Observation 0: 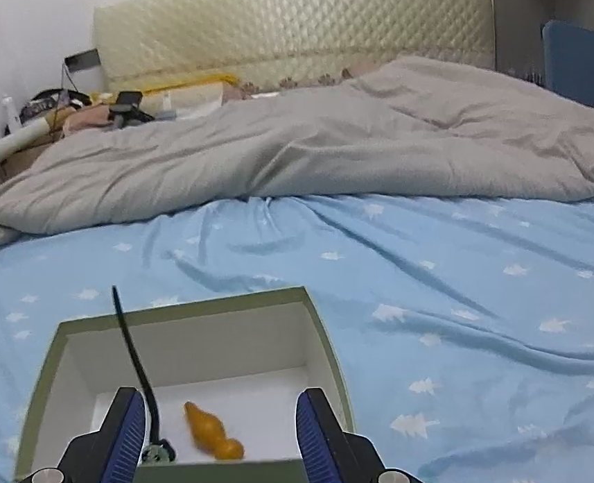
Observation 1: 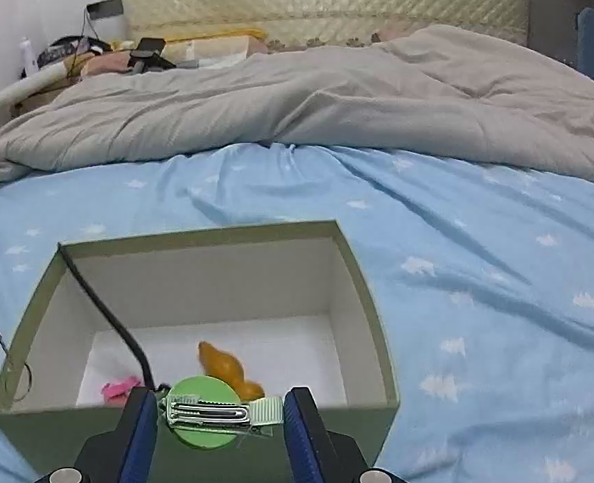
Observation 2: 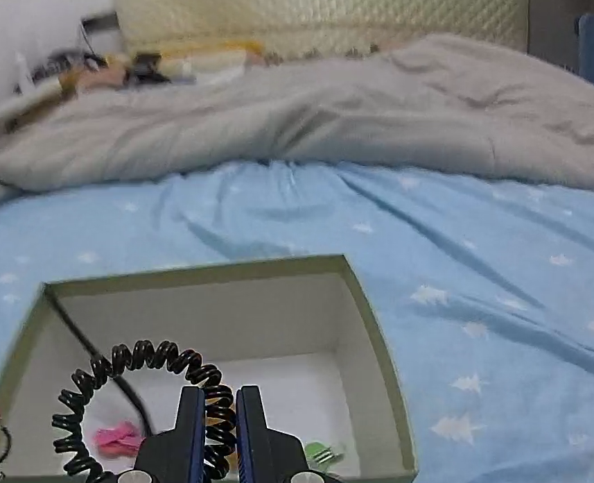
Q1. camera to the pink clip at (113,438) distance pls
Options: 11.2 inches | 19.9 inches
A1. 11.2 inches

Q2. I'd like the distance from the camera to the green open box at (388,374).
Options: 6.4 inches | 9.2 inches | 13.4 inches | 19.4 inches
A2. 9.2 inches

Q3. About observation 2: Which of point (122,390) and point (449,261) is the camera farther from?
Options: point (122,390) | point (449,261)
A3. point (449,261)

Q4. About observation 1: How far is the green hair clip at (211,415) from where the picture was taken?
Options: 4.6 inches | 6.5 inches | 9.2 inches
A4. 4.6 inches

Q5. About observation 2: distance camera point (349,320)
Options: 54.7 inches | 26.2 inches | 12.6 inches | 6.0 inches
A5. 12.6 inches

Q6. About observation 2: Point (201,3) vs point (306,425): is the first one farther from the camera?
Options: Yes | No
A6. Yes

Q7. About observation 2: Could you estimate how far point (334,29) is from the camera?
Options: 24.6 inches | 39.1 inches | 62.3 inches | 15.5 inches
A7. 62.3 inches

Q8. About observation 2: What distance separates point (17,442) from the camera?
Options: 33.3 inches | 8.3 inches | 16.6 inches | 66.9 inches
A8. 8.3 inches

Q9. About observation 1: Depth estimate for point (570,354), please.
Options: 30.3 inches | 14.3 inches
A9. 14.3 inches

